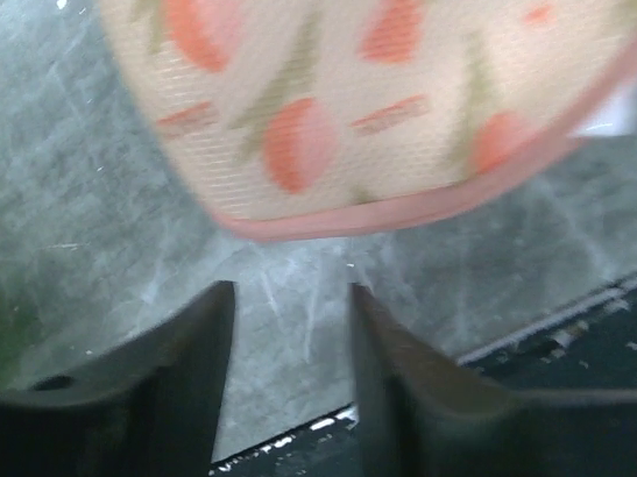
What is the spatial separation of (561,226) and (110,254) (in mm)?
194

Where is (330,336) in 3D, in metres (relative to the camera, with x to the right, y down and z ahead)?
(0.005, 0.045, 0.230)

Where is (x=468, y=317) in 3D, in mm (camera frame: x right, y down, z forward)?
(69, 36, 231)

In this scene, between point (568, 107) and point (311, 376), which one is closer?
point (568, 107)

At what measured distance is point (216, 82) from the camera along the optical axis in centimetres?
14.4

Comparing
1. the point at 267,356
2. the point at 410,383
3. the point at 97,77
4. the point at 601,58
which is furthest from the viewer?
the point at 267,356

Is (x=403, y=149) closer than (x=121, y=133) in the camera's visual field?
Yes

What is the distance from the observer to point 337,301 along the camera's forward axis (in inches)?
8.82

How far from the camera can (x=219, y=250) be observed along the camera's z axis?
21.3 centimetres

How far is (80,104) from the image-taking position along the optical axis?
0.19 metres

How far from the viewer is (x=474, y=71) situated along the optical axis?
14.7 centimetres

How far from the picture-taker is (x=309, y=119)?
0.15m

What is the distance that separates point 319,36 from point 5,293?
0.567ft

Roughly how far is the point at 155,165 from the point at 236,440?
5.43 inches

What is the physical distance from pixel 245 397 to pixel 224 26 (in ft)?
0.55

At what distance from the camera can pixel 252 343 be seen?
0.749ft

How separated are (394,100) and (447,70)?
0.02 m

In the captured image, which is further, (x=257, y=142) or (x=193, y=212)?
(x=193, y=212)

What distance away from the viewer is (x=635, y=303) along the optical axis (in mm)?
232

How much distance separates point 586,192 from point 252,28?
15.8 cm

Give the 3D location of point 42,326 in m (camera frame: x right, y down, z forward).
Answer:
(-0.122, 0.039, 0.219)

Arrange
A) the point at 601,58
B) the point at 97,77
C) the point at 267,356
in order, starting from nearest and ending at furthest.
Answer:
1. the point at 601,58
2. the point at 97,77
3. the point at 267,356

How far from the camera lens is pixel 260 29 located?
0.14m
